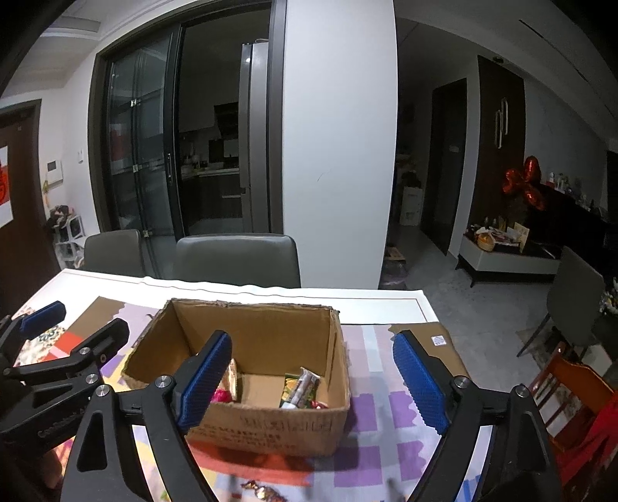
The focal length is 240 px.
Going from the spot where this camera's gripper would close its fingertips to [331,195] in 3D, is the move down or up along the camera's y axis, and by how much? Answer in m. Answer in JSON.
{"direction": "up", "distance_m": 0.416}

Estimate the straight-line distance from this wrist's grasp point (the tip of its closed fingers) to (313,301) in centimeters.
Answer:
43.6

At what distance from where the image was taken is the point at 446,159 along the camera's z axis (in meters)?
2.401

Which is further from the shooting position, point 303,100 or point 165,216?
point 165,216

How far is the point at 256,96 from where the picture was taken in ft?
3.684

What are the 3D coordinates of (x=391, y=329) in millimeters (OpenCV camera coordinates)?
(164, 134, 470)

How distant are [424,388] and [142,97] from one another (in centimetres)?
194.8

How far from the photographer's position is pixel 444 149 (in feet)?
7.925

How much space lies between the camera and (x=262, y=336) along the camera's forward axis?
317 mm

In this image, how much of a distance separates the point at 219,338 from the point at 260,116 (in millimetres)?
1414

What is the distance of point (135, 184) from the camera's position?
1.296 meters

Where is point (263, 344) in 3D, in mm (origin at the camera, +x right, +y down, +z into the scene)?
(-72, 114, 326)

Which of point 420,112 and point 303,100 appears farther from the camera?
point 420,112

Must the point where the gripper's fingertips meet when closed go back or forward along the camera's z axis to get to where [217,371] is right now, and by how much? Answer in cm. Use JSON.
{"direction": "back", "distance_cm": 3.6}

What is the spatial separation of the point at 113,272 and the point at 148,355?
0.743 meters

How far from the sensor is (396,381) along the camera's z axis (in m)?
0.353

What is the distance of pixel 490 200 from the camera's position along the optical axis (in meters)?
1.833

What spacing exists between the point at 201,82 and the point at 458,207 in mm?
3898

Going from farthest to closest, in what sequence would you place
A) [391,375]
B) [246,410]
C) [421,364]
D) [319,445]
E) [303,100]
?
1. [303,100]
2. [391,375]
3. [319,445]
4. [246,410]
5. [421,364]

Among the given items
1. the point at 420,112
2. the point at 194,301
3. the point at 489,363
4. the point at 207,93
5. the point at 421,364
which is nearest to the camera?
the point at 421,364

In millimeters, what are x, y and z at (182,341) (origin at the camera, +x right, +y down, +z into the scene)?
(-202, 118, 317)

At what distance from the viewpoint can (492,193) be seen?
180.1 centimetres

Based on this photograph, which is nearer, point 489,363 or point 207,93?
point 489,363

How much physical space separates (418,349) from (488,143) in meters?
2.510

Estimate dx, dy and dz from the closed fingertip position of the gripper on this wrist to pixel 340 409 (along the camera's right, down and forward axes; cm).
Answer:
(2.1, 8.1, 3.9)

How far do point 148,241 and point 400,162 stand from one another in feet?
11.624

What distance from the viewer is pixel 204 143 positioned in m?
3.138
